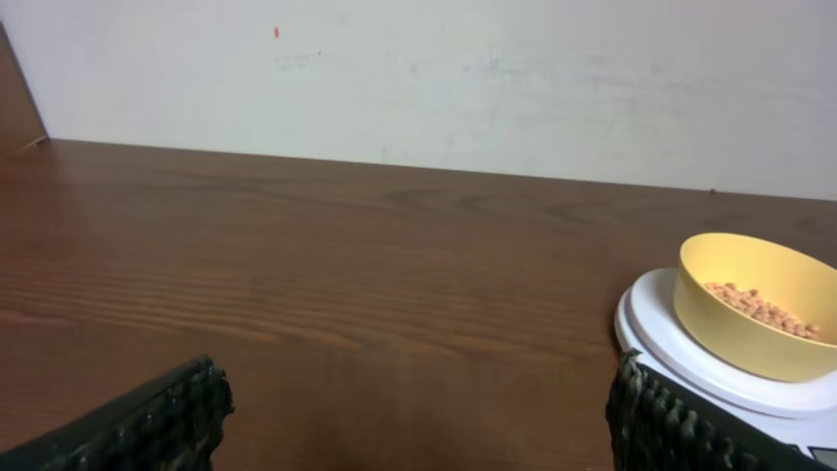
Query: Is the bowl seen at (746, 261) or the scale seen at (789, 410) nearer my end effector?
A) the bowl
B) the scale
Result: B) the scale
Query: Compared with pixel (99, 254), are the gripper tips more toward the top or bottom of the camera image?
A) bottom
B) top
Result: A) bottom
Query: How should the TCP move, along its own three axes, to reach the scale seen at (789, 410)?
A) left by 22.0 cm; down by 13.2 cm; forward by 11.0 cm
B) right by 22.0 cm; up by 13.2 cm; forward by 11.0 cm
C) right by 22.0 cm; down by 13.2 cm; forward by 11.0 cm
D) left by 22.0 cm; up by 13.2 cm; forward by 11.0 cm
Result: C) right by 22.0 cm; down by 13.2 cm; forward by 11.0 cm
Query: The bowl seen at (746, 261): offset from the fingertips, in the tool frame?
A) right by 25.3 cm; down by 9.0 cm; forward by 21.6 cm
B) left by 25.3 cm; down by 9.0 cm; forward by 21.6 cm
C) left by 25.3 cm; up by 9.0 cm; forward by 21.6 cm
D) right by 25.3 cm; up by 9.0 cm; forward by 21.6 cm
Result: A) right by 25.3 cm; down by 9.0 cm; forward by 21.6 cm
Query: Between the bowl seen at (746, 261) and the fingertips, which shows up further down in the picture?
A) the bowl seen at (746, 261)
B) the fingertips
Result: B) the fingertips
